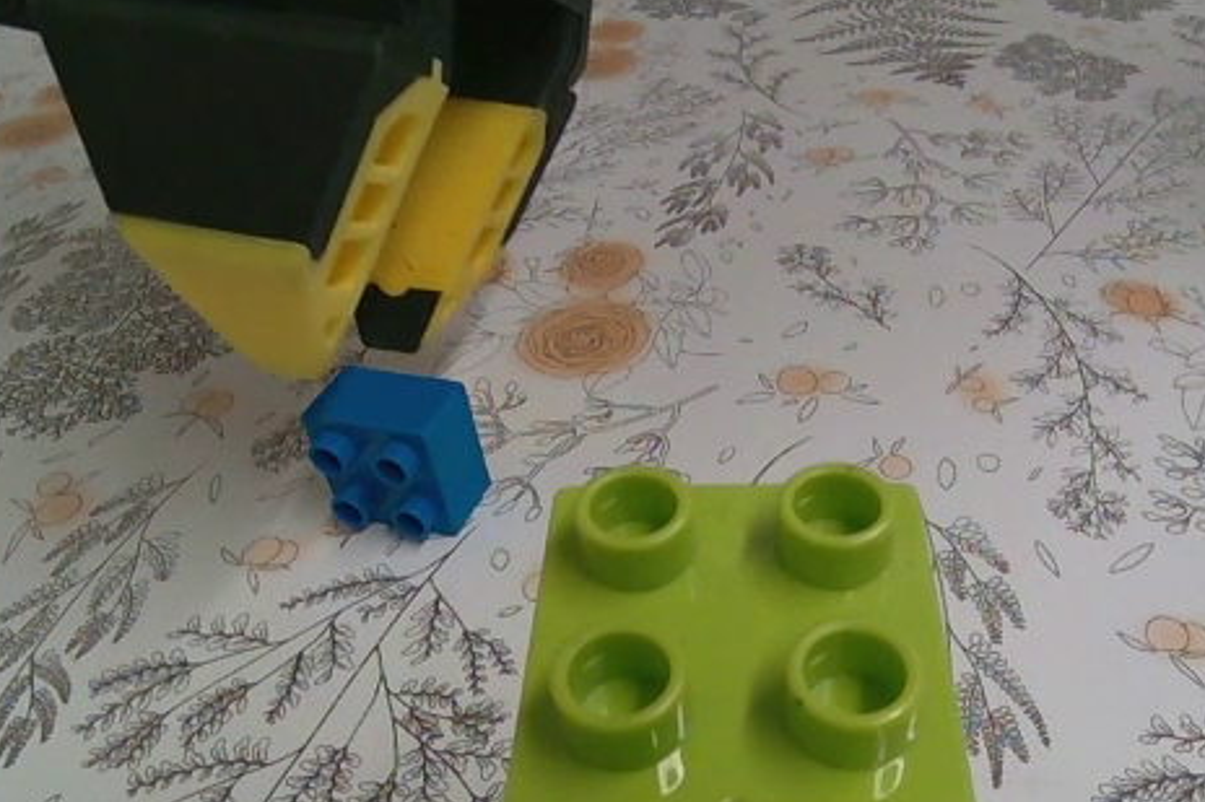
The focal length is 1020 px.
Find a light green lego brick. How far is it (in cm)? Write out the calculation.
Location: (738, 772)
Edges: (524, 707), (955, 704)
Span in the image = √((955 − 524)² + (707 − 704)²) = 431 px
Real span ≈ 3.1 cm
Distance from the camera = focal length × real span ÷ span in the image = 1020 × 3.1 ÷ 431 = 7.3 cm
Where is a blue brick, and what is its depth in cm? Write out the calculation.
Location: (390, 434)
Edges: (382, 373), (413, 539)
Span in the image = √((413 − 382)² + (539 − 373)²) = 169 px
Real span ≈ 3.9 cm
Distance from the camera = focal length × real span ÷ span in the image = 1020 × 3.9 ÷ 169 = 23.5 cm
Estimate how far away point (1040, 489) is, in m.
0.24
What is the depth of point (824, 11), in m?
0.49
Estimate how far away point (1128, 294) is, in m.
0.30
